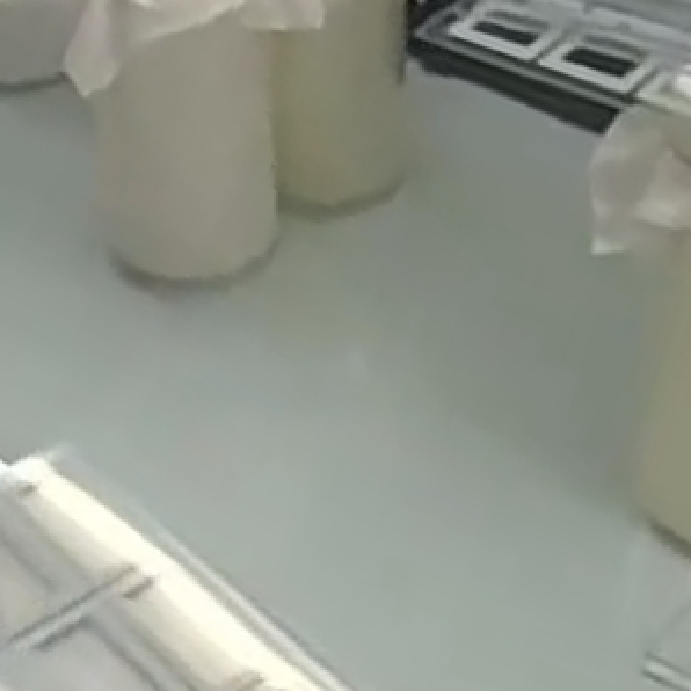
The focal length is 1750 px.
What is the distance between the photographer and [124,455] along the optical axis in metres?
0.999

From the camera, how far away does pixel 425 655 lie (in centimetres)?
105.4

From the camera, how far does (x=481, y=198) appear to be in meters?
1.039

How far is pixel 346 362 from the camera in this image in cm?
104.3

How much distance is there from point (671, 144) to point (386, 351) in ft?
1.254

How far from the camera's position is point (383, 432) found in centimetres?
105.2

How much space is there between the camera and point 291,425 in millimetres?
1036

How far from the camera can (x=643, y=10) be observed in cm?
71.1

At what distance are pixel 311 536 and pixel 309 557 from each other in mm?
13

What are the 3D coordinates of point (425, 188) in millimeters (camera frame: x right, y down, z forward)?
(47, -92, 1034)

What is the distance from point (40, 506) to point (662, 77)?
0.322m

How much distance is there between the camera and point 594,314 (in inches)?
41.58

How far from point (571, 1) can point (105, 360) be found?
15.02 inches

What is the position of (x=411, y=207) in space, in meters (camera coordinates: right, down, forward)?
(0.038, -0.081, 1.033)

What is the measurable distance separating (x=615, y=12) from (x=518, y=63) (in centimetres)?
4.7

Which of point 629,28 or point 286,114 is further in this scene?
point 286,114

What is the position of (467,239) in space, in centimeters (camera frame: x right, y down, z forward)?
(7.2, -6.2, 104.2)

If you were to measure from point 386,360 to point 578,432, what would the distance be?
12.4 centimetres

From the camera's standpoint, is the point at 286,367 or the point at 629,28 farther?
the point at 286,367

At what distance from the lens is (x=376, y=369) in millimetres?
1049
